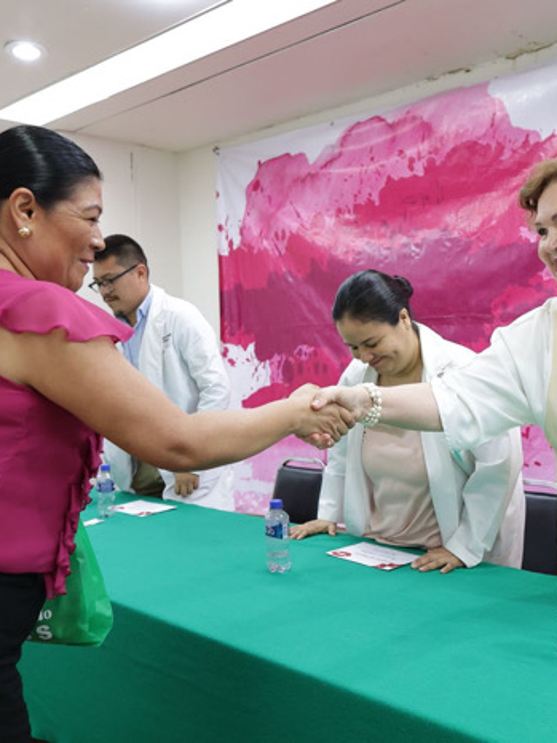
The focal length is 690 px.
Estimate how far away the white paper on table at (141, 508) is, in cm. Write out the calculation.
Endpoints: (113, 509), (175, 506)
True size ≈ 23.6 cm
Size in pixels = sqrt((175 - 113)^2 + (509 - 506)^2) = 62 px
Depth = focal length * true size / size in pixels = 690 * 23.6 / 62 = 262.6 cm
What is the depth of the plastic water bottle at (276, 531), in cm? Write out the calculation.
Endpoints: (276, 498), (278, 573)
True size ≈ 19.7 cm
Size in pixels = sqrt((278 - 276)^2 + (573 - 498)^2) = 75 px
Depth = focal length * true size / size in pixels = 690 * 19.7 / 75 = 181.2 cm
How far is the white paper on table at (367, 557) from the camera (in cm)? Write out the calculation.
Endpoints: (326, 552), (418, 556)
True size ≈ 25.4 cm
Size in pixels = sqrt((418 - 326)^2 + (556 - 552)^2) = 92 px
Depth = focal length * true size / size in pixels = 690 * 25.4 / 92 = 190.5 cm
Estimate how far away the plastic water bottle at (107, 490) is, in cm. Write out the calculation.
Endpoints: (105, 463), (105, 518)
True size ≈ 20.8 cm
Size in pixels = 518 - 463 = 55 px
Depth = focal length * true size / size in pixels = 690 * 20.8 / 55 = 260.9 cm
